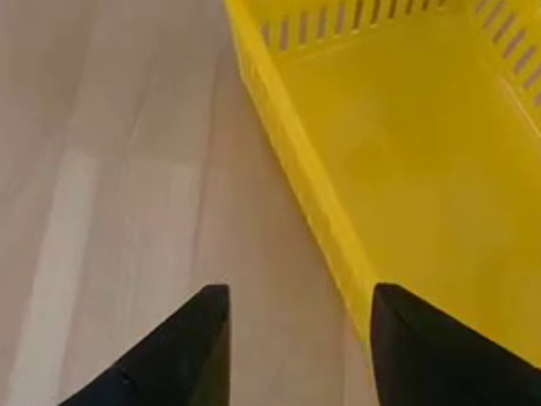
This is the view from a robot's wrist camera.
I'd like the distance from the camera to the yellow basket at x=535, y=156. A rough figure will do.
0.23 meters.
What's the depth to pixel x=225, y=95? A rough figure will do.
0.23 meters.
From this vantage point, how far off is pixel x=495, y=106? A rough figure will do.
0.23 meters.
